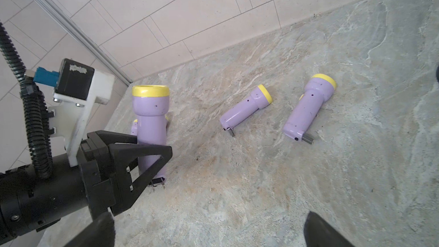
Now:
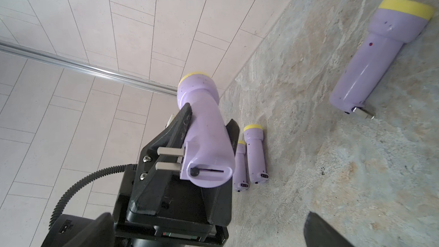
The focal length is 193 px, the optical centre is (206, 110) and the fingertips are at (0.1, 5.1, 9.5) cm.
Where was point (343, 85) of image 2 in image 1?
[229, 114]
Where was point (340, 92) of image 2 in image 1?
[226, 117]
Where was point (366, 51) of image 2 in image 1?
[244, 103]
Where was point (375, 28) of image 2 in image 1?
[252, 95]
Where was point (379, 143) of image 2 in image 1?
[231, 150]
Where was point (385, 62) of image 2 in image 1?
[249, 112]
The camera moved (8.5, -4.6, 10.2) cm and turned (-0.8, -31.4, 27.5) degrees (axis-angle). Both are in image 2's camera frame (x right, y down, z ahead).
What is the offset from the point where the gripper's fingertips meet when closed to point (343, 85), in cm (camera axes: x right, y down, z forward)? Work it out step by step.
Match in image 1: (229, 114)
Lens distortion: small, but non-square pixels can throw off triangulation
Depth by eye ≈ 24.8 cm
Right of the camera ≈ 17.7 cm
Down from the camera ≈ -3.0 cm
Offset = (right, down, depth) - fingertips = (17.7, -3.0, 24.8) - (0.1, 5.1, 9.5) = (17.6, -8.1, 15.3) cm
Between the fingers? no
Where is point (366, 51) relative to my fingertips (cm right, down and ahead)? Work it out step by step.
Match in image 1: (244, 103)
Lens distortion: small
Without the rotation = (244, 103) rotated by (0.8, 31.4, -27.5) degrees = (365, 45)
Parallax in y = 45 - 51 = -6 px, too small to triangulate
Depth by eye ≈ 22.4 cm
Right of the camera ≈ 18.6 cm
Down from the camera ≈ -6.4 cm
Offset = (right, down, depth) - fingertips = (18.6, -6.4, 22.4) - (0.1, 5.1, 9.5) = (18.5, -11.5, 12.9) cm
Between the fingers? no
